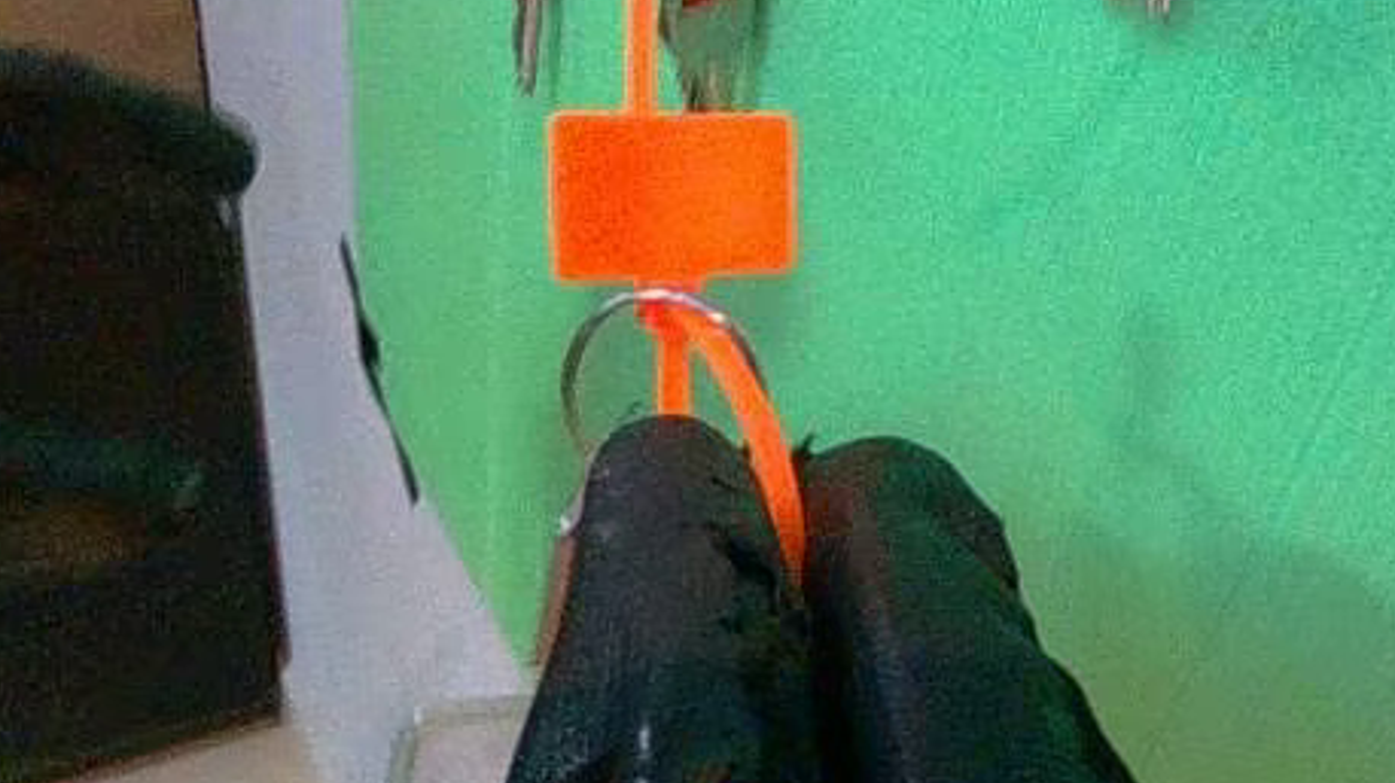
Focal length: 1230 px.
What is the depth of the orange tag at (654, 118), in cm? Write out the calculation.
Actual size ~ 2.3 cm
Edge pixels: (552, 118), (790, 118)
Apparent size = 790 - 552 = 238 px
Depth = focal length * actual size / apparent size = 1230 * 2.3 / 238 = 11.9 cm
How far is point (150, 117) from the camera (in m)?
0.224
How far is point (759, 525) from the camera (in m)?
0.081
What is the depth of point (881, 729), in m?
0.066
